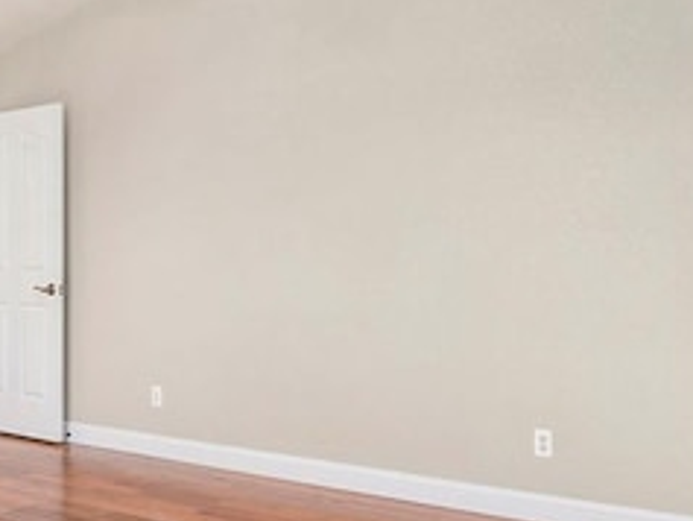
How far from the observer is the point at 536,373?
4.23 m

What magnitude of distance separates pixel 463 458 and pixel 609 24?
205 cm

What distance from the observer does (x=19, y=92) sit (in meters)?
5.51

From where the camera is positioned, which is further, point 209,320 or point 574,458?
point 209,320

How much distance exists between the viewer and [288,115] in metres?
4.71

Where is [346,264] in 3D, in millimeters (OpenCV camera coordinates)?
(-37, 24, 4569)

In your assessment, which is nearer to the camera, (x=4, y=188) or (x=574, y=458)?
(x=574, y=458)

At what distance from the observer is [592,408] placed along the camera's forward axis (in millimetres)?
4140

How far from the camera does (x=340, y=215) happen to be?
4587 millimetres

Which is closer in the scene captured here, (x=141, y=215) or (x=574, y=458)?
(x=574, y=458)

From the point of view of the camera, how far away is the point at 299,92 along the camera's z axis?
4.68 metres

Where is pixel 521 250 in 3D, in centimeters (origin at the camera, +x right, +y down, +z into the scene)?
(74, -5, 425)

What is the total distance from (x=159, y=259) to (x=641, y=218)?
100 inches

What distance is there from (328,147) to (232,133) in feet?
1.99

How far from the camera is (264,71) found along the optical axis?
15.7 ft

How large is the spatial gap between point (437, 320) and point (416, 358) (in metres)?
0.21

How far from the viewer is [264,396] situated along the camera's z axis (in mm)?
4768

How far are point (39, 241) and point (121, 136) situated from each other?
3.01 ft

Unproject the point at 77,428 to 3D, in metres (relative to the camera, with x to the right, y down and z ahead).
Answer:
(-1.75, 1.11, 5.29)

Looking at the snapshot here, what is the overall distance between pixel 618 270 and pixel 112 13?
3.23 meters

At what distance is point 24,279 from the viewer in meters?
5.40
